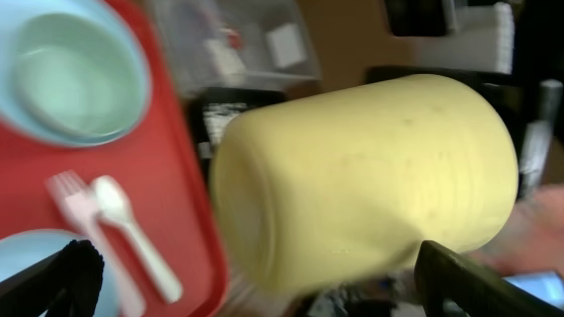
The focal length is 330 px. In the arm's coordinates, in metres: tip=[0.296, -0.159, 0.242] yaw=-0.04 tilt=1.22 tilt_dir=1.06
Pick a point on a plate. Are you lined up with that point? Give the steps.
Plate: pixel (7, 256)
Going straight down, the gripper lands at: (255, 257)
Offset right in the picture ≈ 0.004 m
Offset up in the picture ≈ 0.027 m
Picture right, in the arm's axes = (cos(yaw), sin(yaw)) = (cos(-0.04), sin(-0.04)) = (0.999, -0.040)
Picture up, in the arm's axes = (-sin(yaw), cos(yaw)) = (0.040, 0.999)
Move = offset right × picture right + offset up × picture up = 0.004 × (0.999, -0.040) + 0.027 × (0.040, 0.999) = (0.005, 0.027) m
Target = tip + move = (0.296, -0.159) + (0.005, 0.027) = (0.301, -0.132) m
Length of the move = √(0.005² + 0.027²) = 0.027 m
Lined up (within 0.02 m)? 0.027 ≥ 0.02, so no
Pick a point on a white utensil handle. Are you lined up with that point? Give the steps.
White utensil handle: pixel (162, 275)
Going straight down, the gripper lands at: (255, 257)
Offset right in the picture ≈ 0.151 m (measured in the arm's xy plane; from this camera angle, the point appears left of the landing spot)
Offset up in the picture ≈ 0.032 m (measured in the arm's xy plane; from this camera angle, the point appears below the landing spot)
Picture right, in the arm's axes = (cos(yaw), sin(yaw)) = (cos(-0.04), sin(-0.04)) = (0.999, -0.040)
Picture up, in the arm's axes = (-sin(yaw), cos(yaw)) = (0.040, 0.999)
Move = offset right × picture right + offset up × picture up = 0.151 × (0.999, -0.040) + 0.032 × (0.040, 0.999) = (0.152, 0.026) m
Target = tip + move = (0.296, -0.159) + (0.152, 0.026) = (0.448, -0.133) m
Length of the move = √(0.152² + 0.026²) = 0.154 m
Lined up (within 0.02 m)? 0.154 ≥ 0.02, so no
